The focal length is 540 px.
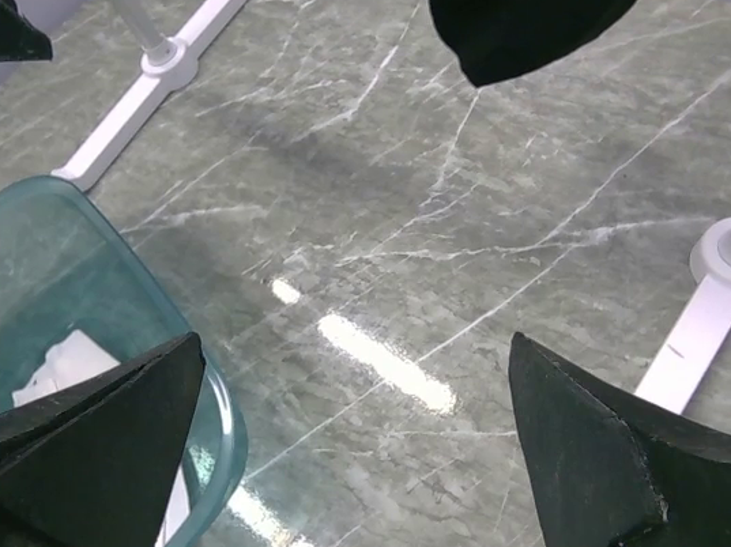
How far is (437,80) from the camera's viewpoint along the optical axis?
1.726 ft

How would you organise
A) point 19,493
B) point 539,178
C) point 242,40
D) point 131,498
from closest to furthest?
1. point 19,493
2. point 131,498
3. point 539,178
4. point 242,40

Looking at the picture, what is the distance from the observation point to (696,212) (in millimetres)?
409

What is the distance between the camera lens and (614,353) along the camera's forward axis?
0.380m

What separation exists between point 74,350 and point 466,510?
13.86 inches

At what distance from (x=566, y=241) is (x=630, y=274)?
53 millimetres

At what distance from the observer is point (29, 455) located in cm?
7.6

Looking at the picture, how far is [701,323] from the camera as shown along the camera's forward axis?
0.357 m

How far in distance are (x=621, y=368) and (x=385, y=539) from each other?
204 millimetres

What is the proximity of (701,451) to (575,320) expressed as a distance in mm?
345

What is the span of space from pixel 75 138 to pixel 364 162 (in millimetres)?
357

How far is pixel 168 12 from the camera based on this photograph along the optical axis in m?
0.680

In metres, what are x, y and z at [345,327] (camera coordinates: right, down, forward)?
(-0.017, 0.044, 0.438)

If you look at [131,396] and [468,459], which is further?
[468,459]

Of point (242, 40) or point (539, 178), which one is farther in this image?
point (242, 40)

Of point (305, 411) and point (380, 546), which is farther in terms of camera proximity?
point (305, 411)

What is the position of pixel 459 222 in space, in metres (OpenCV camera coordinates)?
(0.080, -0.043, 0.454)

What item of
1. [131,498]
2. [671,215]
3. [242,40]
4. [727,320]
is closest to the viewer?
[131,498]

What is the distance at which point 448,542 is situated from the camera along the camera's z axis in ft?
1.160

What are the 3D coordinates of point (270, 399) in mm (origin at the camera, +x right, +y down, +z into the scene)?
(-76, 101, 427)

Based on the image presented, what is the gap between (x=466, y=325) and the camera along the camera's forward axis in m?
0.414

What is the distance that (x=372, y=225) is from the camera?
0.473 metres

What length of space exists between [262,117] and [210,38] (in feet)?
0.493
